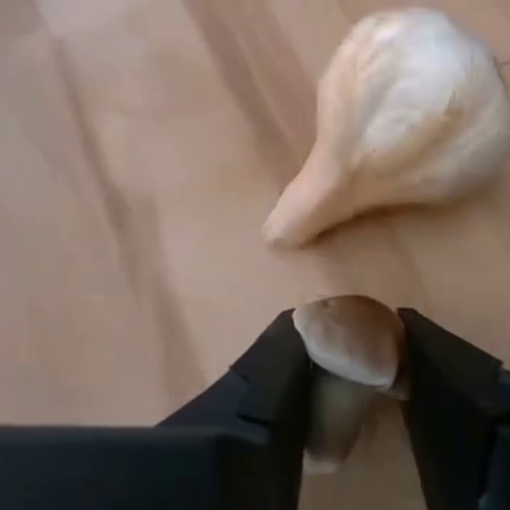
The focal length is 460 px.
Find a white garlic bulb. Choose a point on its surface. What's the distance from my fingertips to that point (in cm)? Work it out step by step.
Where the fingertips would meet: at (353, 339), depth ≈ 11.0 cm
White garlic bulb: at (415, 114), depth ≈ 8.9 cm
Ahead = object depth - fingertip depth = 8.9 - 11.0 = -2.1 cm
Right of the fingertips ≈ 1.0 cm
Down from the fingertips ≈ -4.7 cm
Straight-line distance = √(ahead² + right² + down²) = √((-2.1)² + 1.0² + (-4.7)²) = 5.2 cm
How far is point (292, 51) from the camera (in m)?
0.149
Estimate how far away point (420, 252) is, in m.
0.120
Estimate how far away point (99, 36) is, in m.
0.155
